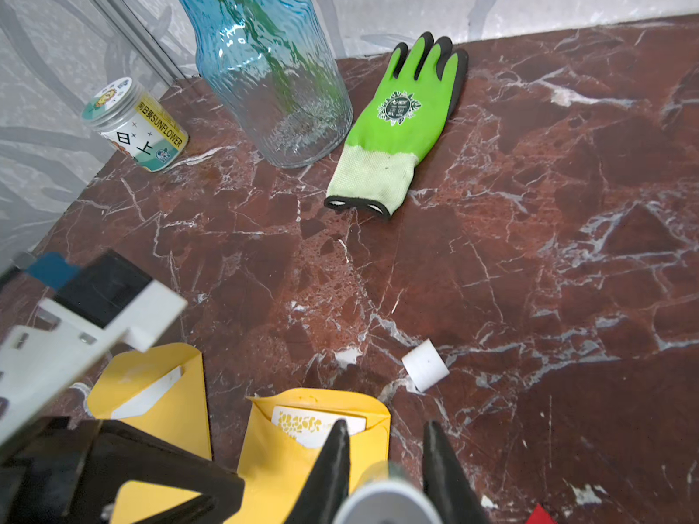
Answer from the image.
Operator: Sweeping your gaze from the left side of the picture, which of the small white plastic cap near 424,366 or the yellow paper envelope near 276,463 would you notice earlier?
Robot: the yellow paper envelope
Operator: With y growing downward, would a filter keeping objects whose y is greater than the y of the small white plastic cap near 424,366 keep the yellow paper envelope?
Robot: yes
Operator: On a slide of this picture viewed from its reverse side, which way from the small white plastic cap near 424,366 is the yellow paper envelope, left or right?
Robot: right
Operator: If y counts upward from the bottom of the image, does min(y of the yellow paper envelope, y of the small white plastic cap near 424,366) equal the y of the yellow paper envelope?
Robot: yes
